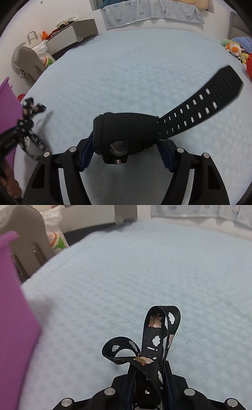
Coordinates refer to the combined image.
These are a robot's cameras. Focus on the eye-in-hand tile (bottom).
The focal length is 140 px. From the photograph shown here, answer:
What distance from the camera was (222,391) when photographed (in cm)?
11.7

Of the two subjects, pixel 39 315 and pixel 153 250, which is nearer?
pixel 39 315

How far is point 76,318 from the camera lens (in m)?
0.246

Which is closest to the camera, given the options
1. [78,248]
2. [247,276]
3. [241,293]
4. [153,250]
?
[241,293]

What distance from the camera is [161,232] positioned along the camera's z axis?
0.668 metres

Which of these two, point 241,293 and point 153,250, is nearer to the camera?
point 241,293

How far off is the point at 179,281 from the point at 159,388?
0.260 m

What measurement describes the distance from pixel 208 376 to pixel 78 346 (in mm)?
188

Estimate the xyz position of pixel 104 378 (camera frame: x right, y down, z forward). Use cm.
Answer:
(-2.9, 8.5, 15.9)

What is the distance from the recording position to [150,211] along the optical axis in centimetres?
96.2

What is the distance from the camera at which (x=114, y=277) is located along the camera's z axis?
0.334m

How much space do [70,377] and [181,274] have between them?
1.013ft

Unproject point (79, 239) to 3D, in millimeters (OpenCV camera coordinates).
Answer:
(-338, -478, 877)

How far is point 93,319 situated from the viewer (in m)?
0.238

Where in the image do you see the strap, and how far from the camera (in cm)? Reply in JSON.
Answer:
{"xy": [157, 345], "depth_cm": 10.8}

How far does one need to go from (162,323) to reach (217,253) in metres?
0.505

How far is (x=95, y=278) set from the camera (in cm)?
34.2

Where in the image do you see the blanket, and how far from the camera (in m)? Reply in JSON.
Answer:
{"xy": [173, 274], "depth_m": 0.319}

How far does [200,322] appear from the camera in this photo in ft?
0.666
